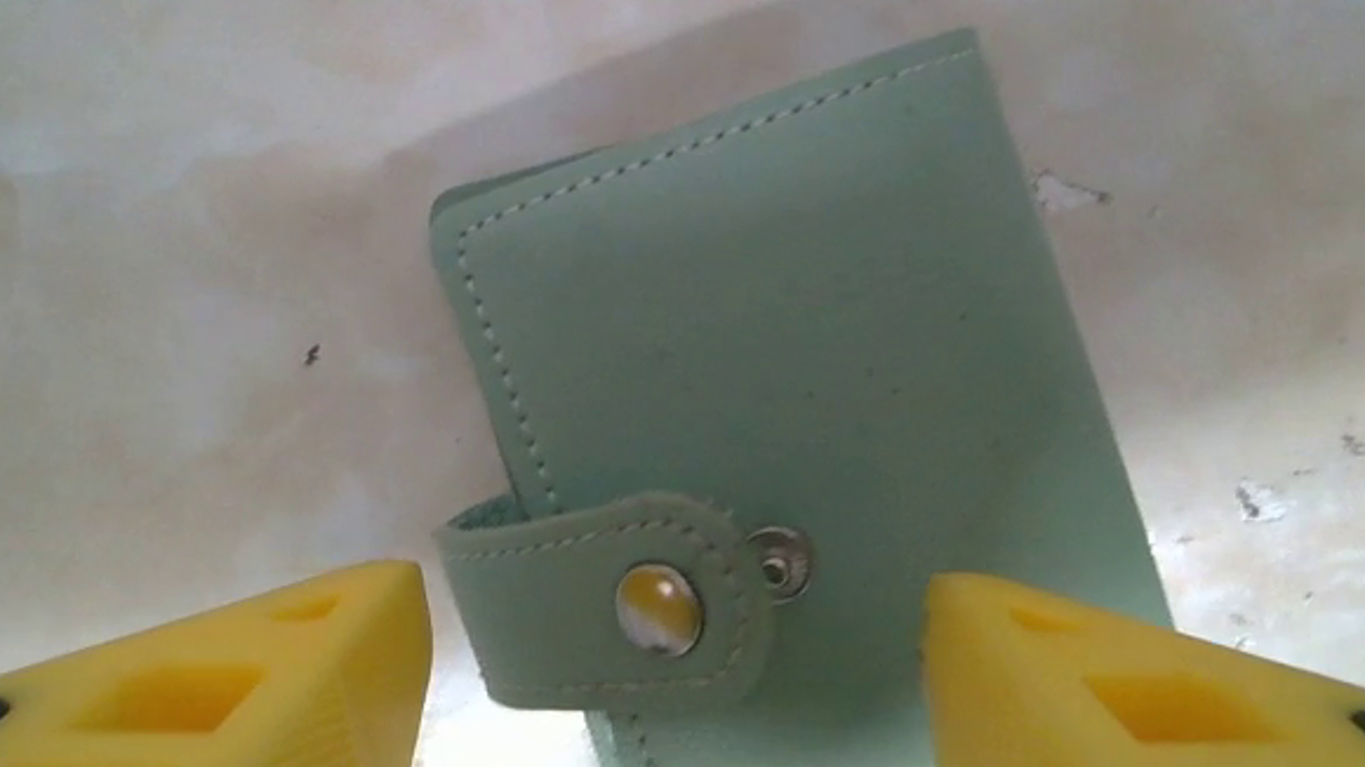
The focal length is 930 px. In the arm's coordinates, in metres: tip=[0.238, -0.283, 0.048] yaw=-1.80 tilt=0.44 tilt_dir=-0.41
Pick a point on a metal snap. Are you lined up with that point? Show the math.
Metal snap: pixel (662, 615)
Where the gripper would land: (671, 589)
Error right in the image ≈ -0.001 m
Error up in the image ≈ -0.003 m
Image right, in the arm's axes = (cos(yaw), sin(yaw)) = (cos(-1.80), sin(-1.80)) = (-0.227, -0.974)
Image up, in the arm's axes = (-sin(yaw), cos(yaw)) = (0.974, -0.227)
Move = error right × image right + error up × image up = -0.001 × (-0.227, -0.974) + (-0.003) × (0.974, -0.227) = (-0.003, 0.002) m
Target = tip + move = (0.238, -0.283) + (-0.003, 0.002) = (0.235, -0.281) m
Distance to move = √((-0.003)² + 0.002²) = 0.004 m
Lined up (within 0.02 m)? 0.004 < 0.02, so yes
